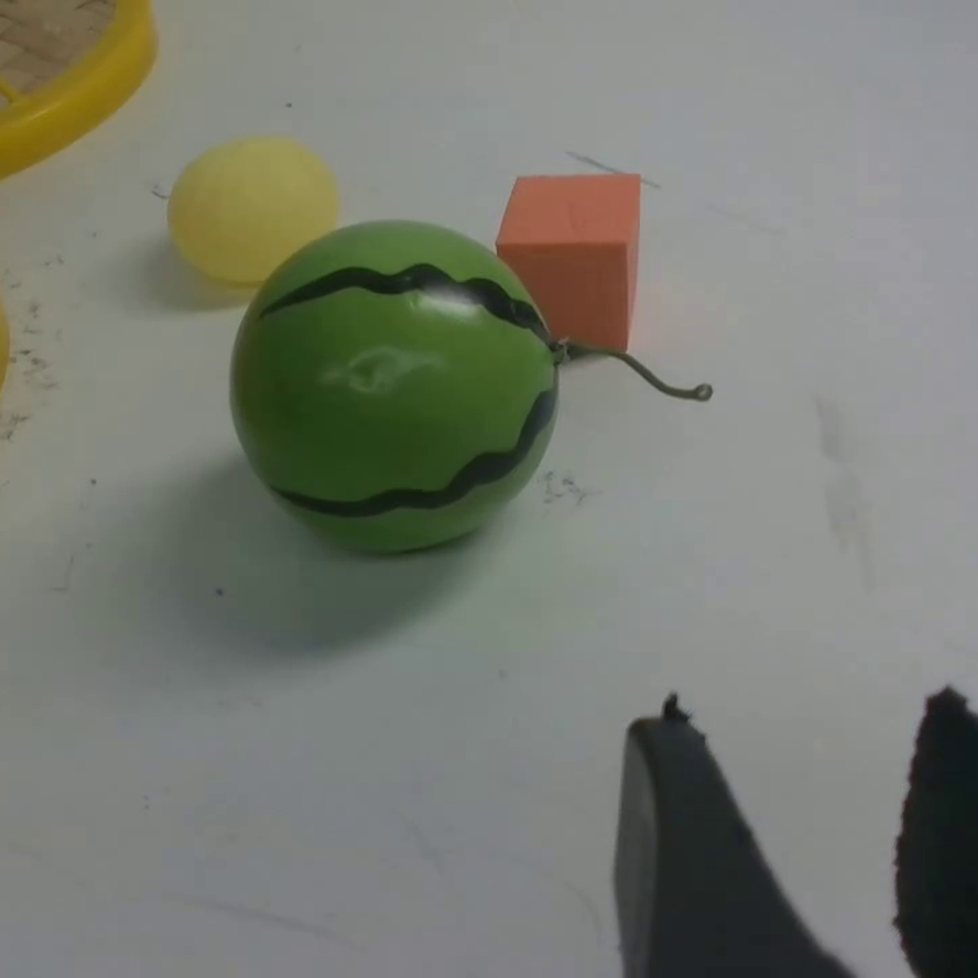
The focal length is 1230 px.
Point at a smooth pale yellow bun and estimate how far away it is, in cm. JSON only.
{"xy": [253, 205], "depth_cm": 37.9}
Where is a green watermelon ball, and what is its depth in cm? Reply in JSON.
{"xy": [397, 351], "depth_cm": 25.5}
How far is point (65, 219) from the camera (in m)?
0.452
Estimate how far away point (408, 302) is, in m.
0.257
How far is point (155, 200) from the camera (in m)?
0.451
